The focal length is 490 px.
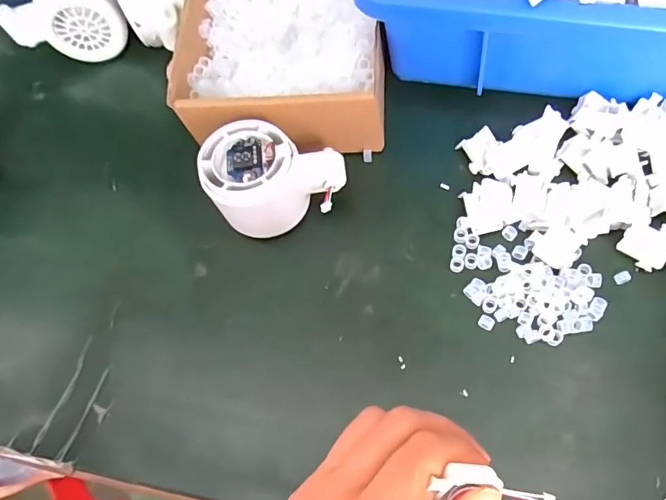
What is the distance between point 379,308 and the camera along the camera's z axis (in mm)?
298

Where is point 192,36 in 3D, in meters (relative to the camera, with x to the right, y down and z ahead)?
(-0.094, -0.147, 0.373)

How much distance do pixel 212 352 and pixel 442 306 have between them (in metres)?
0.14

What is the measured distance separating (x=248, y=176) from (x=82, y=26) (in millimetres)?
220

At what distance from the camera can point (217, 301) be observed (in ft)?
1.06

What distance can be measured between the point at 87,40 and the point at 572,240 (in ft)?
1.29

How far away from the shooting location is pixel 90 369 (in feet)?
1.03

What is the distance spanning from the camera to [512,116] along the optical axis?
343 mm

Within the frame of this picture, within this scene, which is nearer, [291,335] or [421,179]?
[291,335]

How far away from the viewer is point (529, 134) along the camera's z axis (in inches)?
12.89

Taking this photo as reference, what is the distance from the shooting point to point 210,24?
1.270 ft

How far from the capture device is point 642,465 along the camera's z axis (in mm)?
229

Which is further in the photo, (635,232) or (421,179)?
(421,179)

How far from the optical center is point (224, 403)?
0.958ft

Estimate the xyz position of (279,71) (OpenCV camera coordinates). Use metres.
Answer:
(-0.034, -0.121, 0.357)

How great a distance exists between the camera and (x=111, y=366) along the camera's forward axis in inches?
12.33

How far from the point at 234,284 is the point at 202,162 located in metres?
0.08

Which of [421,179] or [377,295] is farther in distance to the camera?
[421,179]

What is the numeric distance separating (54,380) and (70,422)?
3.0 cm

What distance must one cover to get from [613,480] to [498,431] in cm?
6.5

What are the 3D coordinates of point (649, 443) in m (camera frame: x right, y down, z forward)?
(0.172, 0.105, 0.233)
